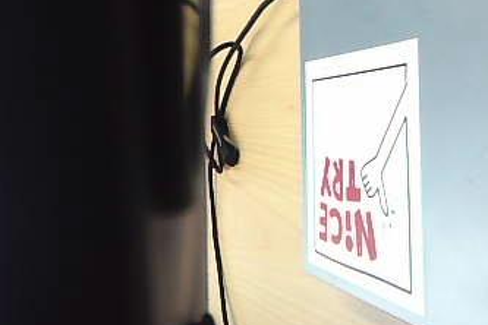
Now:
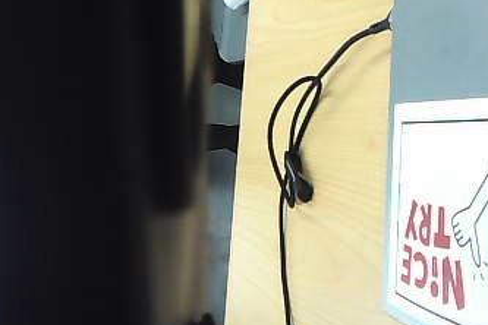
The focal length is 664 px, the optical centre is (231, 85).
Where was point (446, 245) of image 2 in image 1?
[357, 198]
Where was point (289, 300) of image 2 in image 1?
[222, 270]
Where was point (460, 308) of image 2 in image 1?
[373, 259]
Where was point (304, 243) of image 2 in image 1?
[235, 214]
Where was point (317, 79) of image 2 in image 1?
[236, 45]
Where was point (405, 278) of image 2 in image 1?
[322, 236]
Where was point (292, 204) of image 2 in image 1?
[220, 170]
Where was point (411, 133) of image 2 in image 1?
[320, 90]
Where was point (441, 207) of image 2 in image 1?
[351, 160]
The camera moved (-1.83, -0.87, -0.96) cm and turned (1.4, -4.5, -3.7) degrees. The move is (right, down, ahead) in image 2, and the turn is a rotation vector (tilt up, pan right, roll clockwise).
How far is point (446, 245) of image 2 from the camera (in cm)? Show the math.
Match in image 1: (357, 198)
Lens distortion: small
Without the rotation = (357, 198) rotated by (-1.4, 4.5, 3.7) degrees = (404, 227)
Disparity in x = 404 - 446 = -42 px
Pixels from centre = 404 - 231 = 173 px
Depth = (focal length * move right - pixels from centre * move ahead) / disparity = (664 * (-1.83) - 173 * (-0.96)) / (-42) = (-1215.12 - (-166.08)) / (-42) = -1049.04 / (-42) = 25.0 cm
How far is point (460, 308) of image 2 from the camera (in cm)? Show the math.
Match in image 1: (373, 259)
Lens distortion: small
Without the rotation = (373, 259) rotated by (-1.4, 4.5, 3.7) degrees = (417, 291)
Disparity in x = 417 - 460 = -43 px
Pixels from centre = 417 - 231 = 186 px
Depth = (focal length * move right - pixels from centre * move ahead) / disparity = (664 * (-1.83) - 186 * (-0.96)) / (-43) = (-1215.12 - (-178.56)) / (-43) = -1036.56 / (-43) = 24.1 cm
